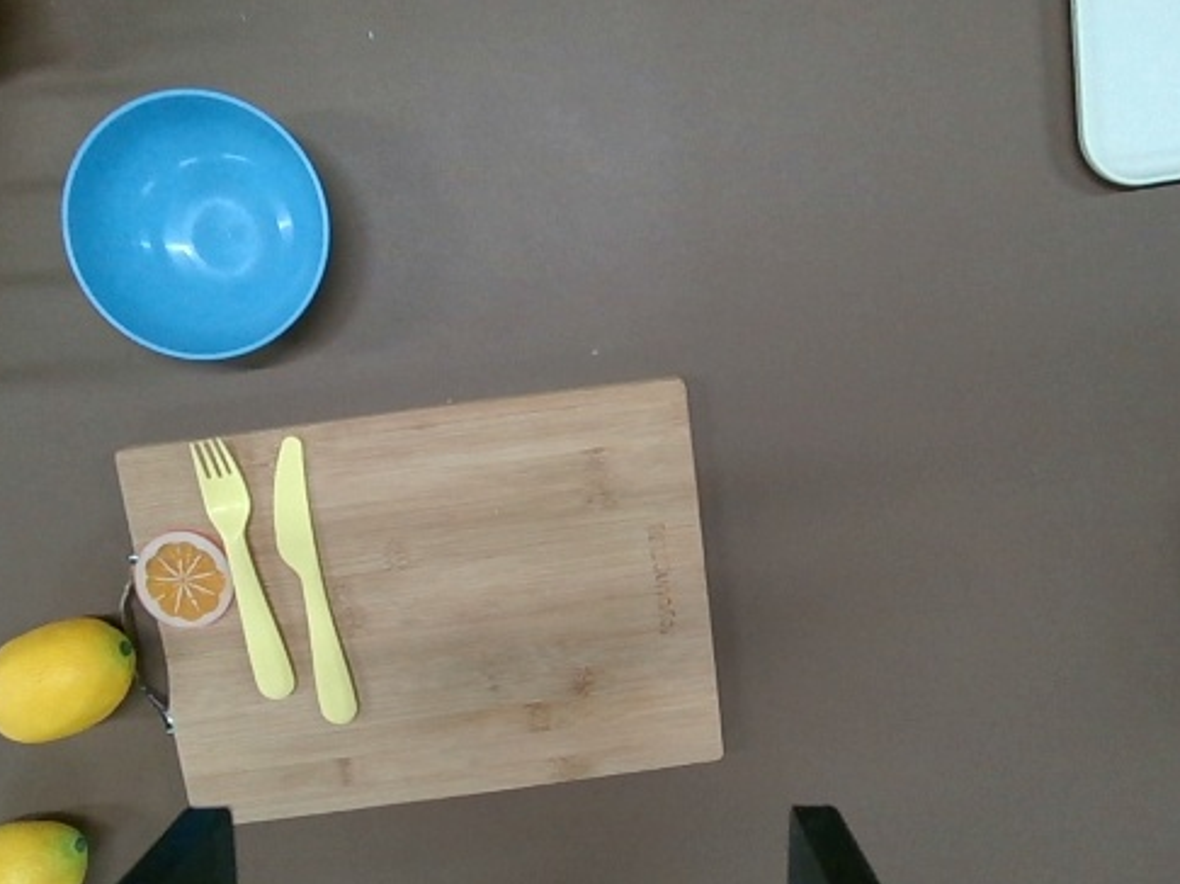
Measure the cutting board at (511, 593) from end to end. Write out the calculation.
Actual size ≈ 32.3 cm
Edge pixels: (161, 637), (703, 569)
Size in the image = √((703 − 161)² + (637 − 569)²) = 546 px
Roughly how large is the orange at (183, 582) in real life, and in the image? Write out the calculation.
Actual size ≈ 5.7 cm
Edge pixels: (183, 530), (183, 625)
Size in the image = 625 − 530 = 95 px
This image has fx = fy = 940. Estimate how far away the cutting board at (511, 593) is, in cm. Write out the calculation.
Depth = focal length × actual size ÷ size in the image = 940 × 32.3 ÷ 546 = 55.6 cm
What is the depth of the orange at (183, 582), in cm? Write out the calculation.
Depth = focal length × actual size ÷ size in the image = 940 × 5.7 ÷ 95 = 56.4 cm
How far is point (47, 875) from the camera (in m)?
0.543
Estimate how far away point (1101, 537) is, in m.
0.581
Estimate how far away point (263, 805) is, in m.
0.574
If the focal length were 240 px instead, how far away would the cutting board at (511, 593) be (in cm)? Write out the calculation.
Depth = focal length × actual size ÷ size in the image = 240 × 32.3 ÷ 546 = 14.2 cm
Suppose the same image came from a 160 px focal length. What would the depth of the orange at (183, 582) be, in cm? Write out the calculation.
Depth = focal length × actual size ÷ size in the image = 160 × 5.7 ÷ 95 = 9.6 cm
